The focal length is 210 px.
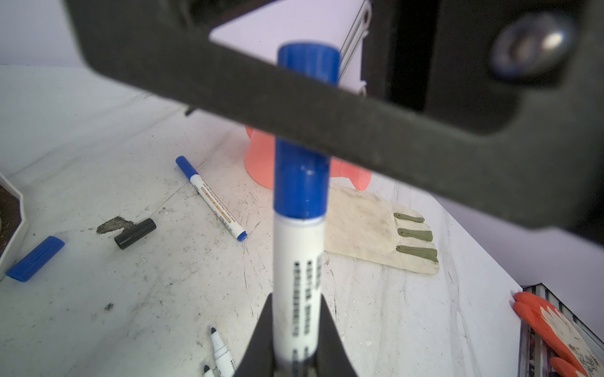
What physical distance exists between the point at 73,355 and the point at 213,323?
10.0cm

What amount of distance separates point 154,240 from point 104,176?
0.10 meters

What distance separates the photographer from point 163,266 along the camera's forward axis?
21.8 cm

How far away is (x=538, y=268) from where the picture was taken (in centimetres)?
47.1

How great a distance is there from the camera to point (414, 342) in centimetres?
27.7

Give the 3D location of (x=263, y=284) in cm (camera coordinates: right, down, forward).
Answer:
(-3.8, 10.7, 24.6)

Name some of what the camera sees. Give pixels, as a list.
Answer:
- capped pen (296,261)

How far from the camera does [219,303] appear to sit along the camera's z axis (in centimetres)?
21.8

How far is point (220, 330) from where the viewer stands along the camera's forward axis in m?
0.20

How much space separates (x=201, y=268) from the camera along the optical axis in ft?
0.75

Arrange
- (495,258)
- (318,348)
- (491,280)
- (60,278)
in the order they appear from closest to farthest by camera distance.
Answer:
(318,348)
(60,278)
(491,280)
(495,258)

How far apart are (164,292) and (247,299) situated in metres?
0.08

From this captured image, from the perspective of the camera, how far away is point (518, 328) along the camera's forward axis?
36.8 cm

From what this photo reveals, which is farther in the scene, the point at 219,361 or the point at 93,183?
the point at 93,183

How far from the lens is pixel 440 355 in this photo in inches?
11.07

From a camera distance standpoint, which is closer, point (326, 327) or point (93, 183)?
point (326, 327)

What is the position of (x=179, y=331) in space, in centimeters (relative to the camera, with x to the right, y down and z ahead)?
(-10.7, 12.5, 19.3)

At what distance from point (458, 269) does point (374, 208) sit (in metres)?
0.20
